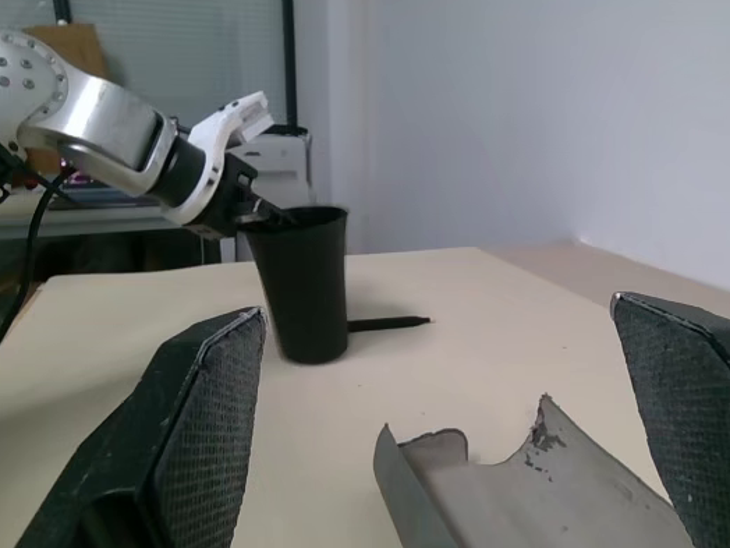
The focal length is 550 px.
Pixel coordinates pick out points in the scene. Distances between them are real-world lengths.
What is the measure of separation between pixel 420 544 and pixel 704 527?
0.183 meters

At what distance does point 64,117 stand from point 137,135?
0.042 m

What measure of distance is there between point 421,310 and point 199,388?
1.648ft

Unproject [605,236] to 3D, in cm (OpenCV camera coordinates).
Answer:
(36.6, -5.8, 82.3)

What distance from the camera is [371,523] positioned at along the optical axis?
267 millimetres

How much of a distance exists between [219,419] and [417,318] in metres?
0.458

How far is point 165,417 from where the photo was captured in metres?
0.064

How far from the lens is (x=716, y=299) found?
2.006 ft

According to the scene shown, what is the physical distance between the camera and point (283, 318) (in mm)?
432

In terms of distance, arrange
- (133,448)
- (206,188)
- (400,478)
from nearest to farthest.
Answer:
(133,448), (400,478), (206,188)

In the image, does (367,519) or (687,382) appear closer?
(687,382)

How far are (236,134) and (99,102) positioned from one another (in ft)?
0.337

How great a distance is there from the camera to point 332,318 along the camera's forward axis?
0.433 meters

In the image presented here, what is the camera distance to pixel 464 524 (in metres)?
0.264

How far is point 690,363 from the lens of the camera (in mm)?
75

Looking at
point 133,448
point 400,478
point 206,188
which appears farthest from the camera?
point 206,188

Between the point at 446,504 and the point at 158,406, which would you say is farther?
the point at 446,504

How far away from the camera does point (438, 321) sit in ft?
1.756

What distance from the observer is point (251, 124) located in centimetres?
44.0

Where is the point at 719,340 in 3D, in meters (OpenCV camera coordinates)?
(0.047, 0.009, 0.071)

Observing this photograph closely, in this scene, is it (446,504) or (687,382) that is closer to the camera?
(687,382)

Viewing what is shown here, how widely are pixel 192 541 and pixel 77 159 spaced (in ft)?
1.152

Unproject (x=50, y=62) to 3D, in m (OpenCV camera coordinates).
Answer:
(-0.193, -0.131, 0.345)
